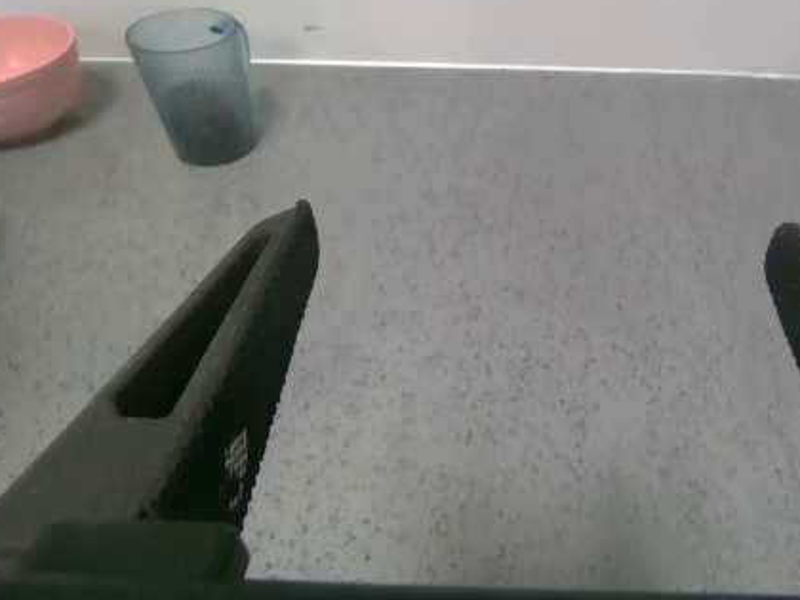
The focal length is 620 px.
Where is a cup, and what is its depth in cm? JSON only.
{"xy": [197, 86], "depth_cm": 49.0}
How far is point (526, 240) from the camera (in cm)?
48.3
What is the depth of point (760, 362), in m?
0.41
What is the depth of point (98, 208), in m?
0.49
